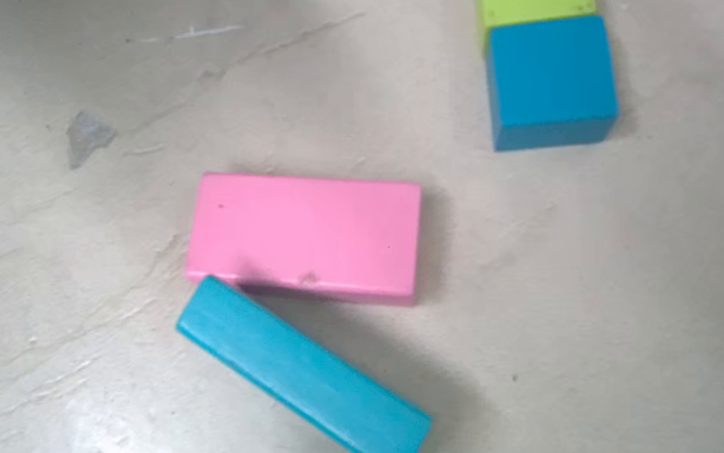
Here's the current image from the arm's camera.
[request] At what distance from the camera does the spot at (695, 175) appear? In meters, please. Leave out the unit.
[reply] 0.15
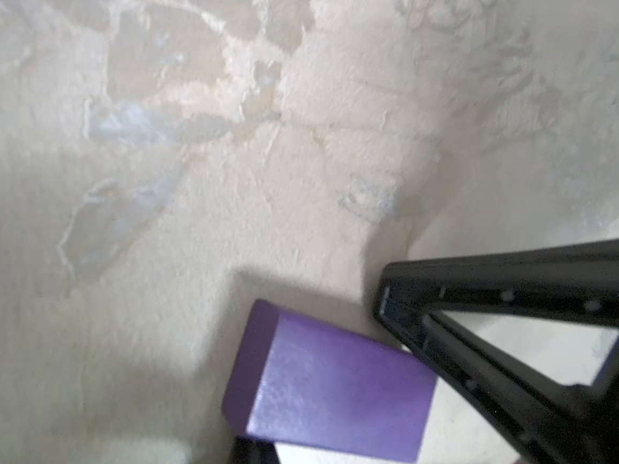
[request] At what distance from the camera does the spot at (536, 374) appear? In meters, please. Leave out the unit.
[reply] 0.11
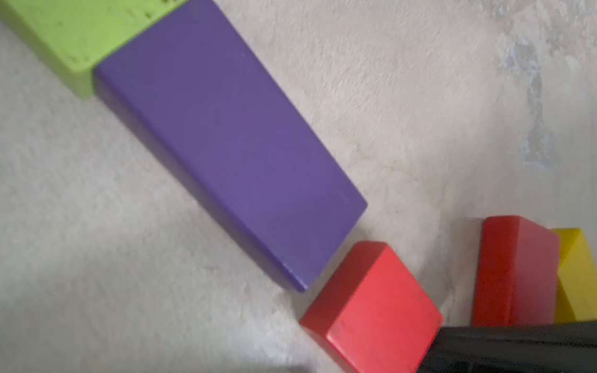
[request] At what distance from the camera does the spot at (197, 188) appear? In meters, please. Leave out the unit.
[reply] 0.08
